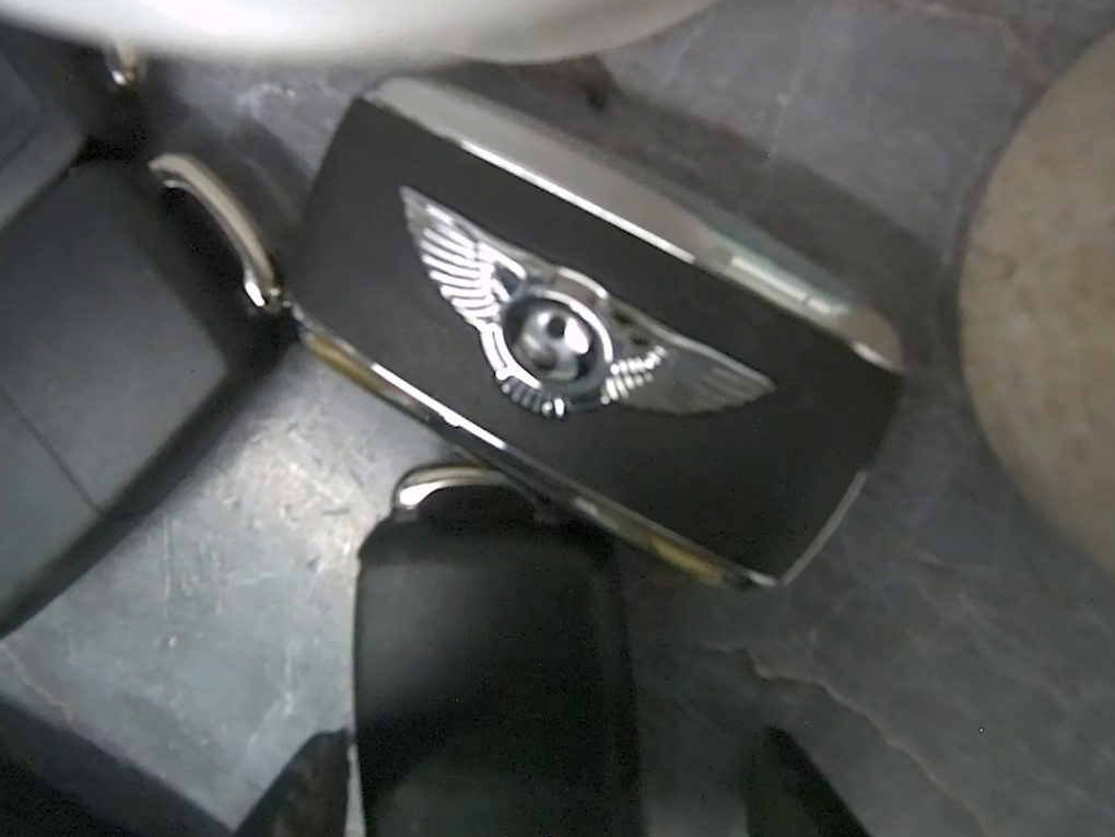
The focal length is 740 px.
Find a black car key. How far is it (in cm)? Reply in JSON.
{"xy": [499, 756], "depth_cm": 8.6}
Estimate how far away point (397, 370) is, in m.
0.082
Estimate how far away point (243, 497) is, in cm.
10.4
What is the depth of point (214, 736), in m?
0.110
